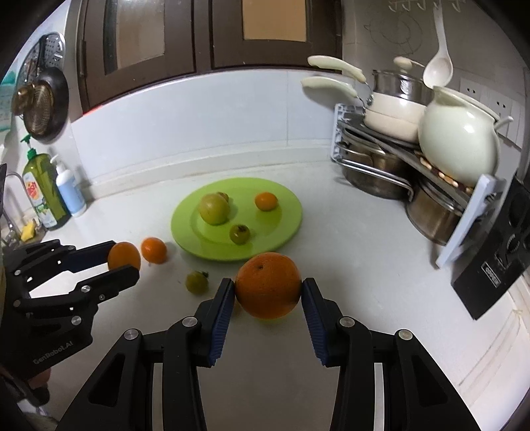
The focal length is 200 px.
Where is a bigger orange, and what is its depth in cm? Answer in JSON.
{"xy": [267, 281], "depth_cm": 10.8}
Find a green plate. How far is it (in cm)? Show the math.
Pixel: (273, 228)
Endpoints: (170, 227), (302, 210)
Span in the image = sqrt((302 - 170)^2 + (227 - 210)^2) = 133 px
Physical span ≈ 21.6 cm
Depth = focal length * physical span / span in the image = 200 * 21.6 / 133 = 32.5 cm
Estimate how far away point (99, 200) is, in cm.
43.4
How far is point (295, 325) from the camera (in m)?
0.207
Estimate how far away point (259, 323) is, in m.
0.209
